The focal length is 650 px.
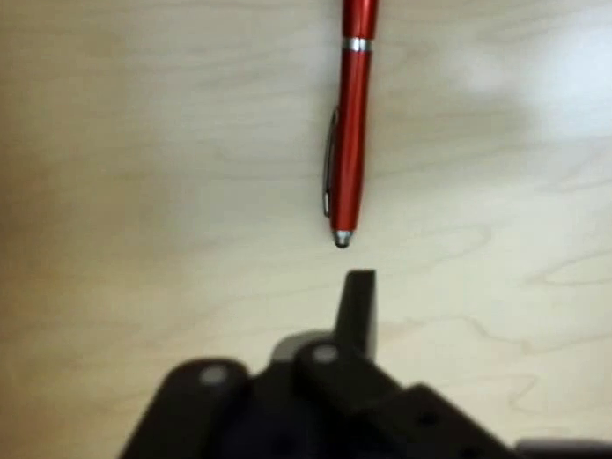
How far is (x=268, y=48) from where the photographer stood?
24.8cm

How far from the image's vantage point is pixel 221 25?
24.7 centimetres

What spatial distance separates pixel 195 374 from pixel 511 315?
198 millimetres

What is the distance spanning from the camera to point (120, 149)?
266 millimetres

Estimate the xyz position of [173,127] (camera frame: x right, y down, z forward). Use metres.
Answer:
(-0.050, -0.040, 0.261)

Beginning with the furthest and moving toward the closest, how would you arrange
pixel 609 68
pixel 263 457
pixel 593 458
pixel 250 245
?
pixel 250 245 > pixel 609 68 > pixel 263 457 > pixel 593 458

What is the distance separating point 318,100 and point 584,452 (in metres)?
0.187

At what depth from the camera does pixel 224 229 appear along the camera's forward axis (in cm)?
27.4

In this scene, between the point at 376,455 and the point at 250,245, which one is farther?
the point at 250,245

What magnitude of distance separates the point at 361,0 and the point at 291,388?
0.162 metres

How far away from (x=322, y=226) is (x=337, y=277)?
0.077 ft

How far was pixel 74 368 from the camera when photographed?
0.986ft

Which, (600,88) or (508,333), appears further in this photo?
(508,333)

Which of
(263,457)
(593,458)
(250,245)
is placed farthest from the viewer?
(250,245)

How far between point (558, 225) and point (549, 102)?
0.053 m

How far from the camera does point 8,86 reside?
26.1cm

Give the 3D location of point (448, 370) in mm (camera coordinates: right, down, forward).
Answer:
(65, 65, 290)

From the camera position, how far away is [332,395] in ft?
0.350

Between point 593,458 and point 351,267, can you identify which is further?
point 351,267

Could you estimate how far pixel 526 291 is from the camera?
27.4 cm

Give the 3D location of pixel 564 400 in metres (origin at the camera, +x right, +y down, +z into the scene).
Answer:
(0.121, 0.081, 0.290)

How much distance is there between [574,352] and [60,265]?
0.225 m

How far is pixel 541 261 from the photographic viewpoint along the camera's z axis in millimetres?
268
